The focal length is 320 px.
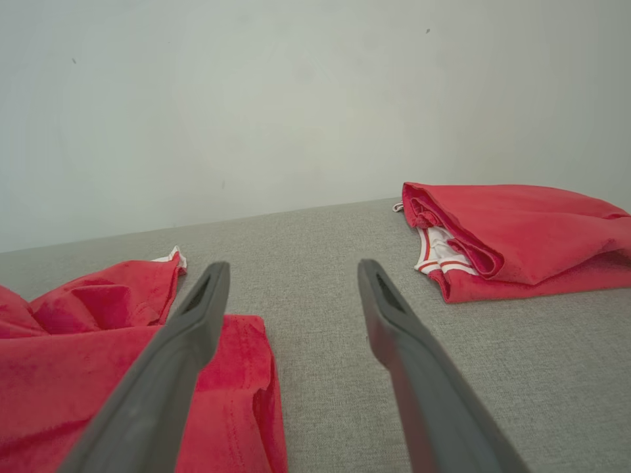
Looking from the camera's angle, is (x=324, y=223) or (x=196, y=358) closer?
(x=196, y=358)

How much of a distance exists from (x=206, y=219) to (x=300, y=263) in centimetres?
39.4

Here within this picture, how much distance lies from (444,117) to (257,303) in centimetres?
49.9

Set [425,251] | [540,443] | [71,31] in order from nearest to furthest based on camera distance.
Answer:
1. [540,443]
2. [425,251]
3. [71,31]

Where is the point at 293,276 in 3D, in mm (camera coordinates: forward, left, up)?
(294, 21, -37)

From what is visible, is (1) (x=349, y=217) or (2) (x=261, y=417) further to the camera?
(1) (x=349, y=217)

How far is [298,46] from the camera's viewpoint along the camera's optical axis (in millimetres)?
530

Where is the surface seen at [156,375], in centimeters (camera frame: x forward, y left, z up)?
(6.3, 3.3, -2.9)

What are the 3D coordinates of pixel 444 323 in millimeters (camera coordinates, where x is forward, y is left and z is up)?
(228, -92, -63)

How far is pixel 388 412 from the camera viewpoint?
0.175m

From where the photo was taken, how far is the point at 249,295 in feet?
0.901

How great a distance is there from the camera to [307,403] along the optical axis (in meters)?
0.184

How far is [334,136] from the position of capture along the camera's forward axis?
59.0 cm

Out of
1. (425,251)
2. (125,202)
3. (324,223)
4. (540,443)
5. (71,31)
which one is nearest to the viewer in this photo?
(540,443)

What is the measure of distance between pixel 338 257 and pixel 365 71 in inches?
14.88

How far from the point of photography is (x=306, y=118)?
0.575 m

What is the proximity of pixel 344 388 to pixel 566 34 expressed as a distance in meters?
0.671

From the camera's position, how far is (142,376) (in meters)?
0.062

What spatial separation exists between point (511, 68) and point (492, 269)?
47.8 cm

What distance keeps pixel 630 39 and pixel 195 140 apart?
2.469 feet

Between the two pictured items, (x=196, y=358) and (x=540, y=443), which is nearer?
(x=196, y=358)

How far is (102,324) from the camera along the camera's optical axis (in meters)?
0.219

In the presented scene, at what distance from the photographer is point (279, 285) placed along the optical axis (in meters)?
0.283
